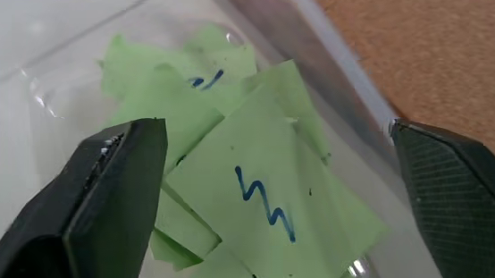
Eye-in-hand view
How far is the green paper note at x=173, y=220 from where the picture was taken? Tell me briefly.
The green paper note at x=173, y=220 lies at roughly 5.1 inches from the camera.

